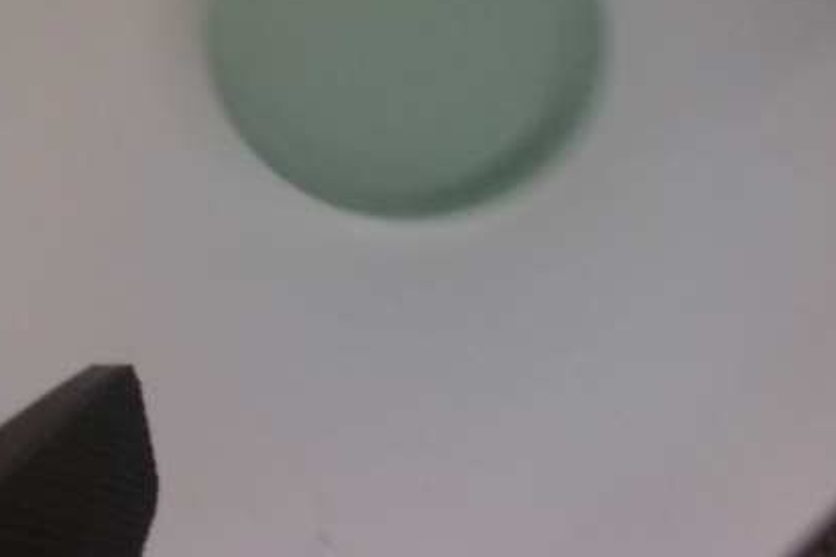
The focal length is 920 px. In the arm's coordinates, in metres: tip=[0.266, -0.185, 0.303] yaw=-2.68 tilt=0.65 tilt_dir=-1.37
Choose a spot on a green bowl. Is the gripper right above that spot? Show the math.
Green bowl: at (407, 29)
Spot straight below the gripper: (362, 426)
Error right in the image ≈ 0.023 m
Error up in the image ≈ 0.186 m
Image right, in the arm's axes = (cos(yaw), sin(yaw)) = (cos(-2.68), sin(-2.68)) = (-0.895, -0.445)
Image up, in the arm's axes = (-sin(yaw), cos(yaw)) = (0.445, -0.895)
Move = error right * image right + error up * image up = 0.023 * (-0.895, -0.445) + 0.186 * (0.445, -0.895) = (0.062, -0.177) m
New position = tip + move = (0.266, -0.185) + (0.062, -0.177) = (0.328, -0.362) m
Length of the move = sqrt(0.062^2 + (-0.177)^2) = 0.188 m
Lined up (within 0.02 m)? 0.188 >= 0.02, so no
